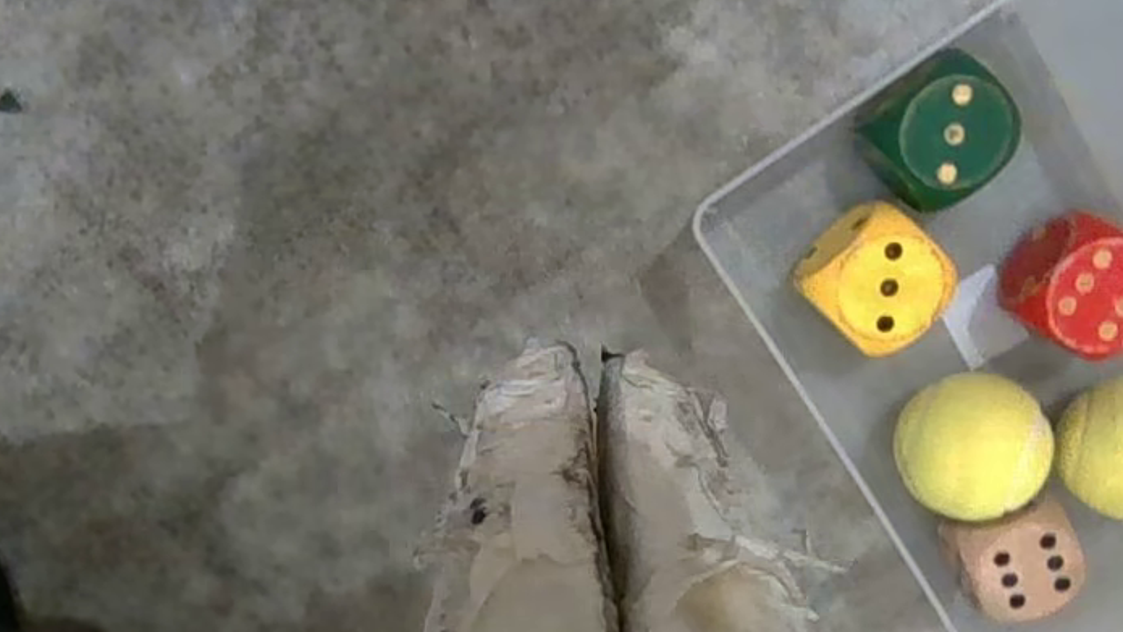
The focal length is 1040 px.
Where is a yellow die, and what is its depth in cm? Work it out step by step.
Pixel: (874, 278)
Endpoints: (832, 324), (925, 232)
Span in pixels = √((925 - 832)² + (324 - 232)²) = 131 px
Physical span ≈ 5.1 cm
Distance = focal length × physical span / span in pixels = 1040 × 5.1 / 131 = 40.5 cm
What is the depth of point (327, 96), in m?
0.458
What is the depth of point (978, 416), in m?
0.437
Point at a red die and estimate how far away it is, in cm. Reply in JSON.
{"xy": [1085, 285], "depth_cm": 42.3}
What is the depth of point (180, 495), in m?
0.516
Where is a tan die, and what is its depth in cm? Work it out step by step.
Pixel: (1015, 560)
Endpoints: (962, 581), (1082, 547)
Span in pixels = √((1082 - 962)² + (581 - 547)²) = 125 px
Physical span ≈ 5.4 cm
Distance = focal length × physical span / span in pixels = 1040 × 5.4 / 125 = 44.9 cm
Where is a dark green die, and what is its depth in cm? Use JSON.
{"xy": [937, 130], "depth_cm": 40.2}
